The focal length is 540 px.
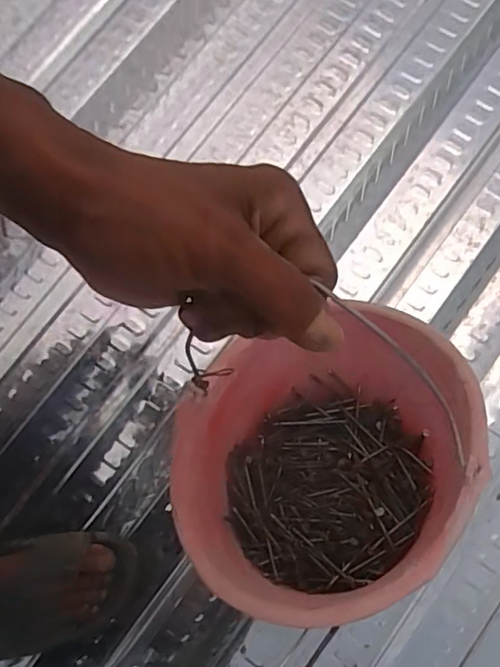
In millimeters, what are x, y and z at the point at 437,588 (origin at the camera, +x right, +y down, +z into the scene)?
(211, 288, 547)

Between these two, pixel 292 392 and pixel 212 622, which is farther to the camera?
pixel 212 622

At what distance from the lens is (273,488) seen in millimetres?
456

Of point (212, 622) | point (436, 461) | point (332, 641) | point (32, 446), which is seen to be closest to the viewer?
point (436, 461)

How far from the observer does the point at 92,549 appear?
555 millimetres

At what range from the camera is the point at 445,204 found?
712 millimetres

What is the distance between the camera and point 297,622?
0.316 m

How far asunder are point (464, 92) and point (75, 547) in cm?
74.3

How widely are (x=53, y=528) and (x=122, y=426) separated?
127mm

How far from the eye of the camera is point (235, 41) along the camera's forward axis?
84.9cm

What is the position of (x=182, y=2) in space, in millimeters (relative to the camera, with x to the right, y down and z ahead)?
(-79, -420, 842)

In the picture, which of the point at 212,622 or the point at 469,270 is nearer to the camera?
the point at 212,622

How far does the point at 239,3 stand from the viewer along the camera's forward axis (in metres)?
0.866

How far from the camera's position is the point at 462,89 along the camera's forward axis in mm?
773

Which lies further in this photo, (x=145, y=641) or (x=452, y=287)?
(x=452, y=287)

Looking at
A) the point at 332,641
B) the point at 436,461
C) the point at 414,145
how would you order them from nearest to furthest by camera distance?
the point at 436,461 → the point at 332,641 → the point at 414,145

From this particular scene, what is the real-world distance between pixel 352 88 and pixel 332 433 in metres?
0.452

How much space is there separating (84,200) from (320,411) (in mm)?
329

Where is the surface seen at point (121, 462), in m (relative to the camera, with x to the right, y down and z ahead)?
(-0.138, 0.146, 0.597)

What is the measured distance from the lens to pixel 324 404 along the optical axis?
1.676ft

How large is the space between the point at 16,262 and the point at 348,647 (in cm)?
61.2

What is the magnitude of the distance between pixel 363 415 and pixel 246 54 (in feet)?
1.836

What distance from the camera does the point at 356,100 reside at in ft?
2.364
